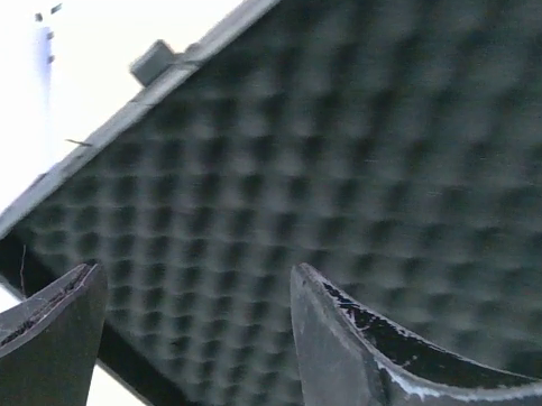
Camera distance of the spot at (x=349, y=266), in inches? 8.9 inches
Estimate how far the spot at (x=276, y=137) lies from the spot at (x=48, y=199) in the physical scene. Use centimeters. 11.7 centimeters
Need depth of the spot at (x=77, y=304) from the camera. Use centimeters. 11.0 centimeters
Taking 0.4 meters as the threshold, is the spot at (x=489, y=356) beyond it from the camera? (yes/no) no
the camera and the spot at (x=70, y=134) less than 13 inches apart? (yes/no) no
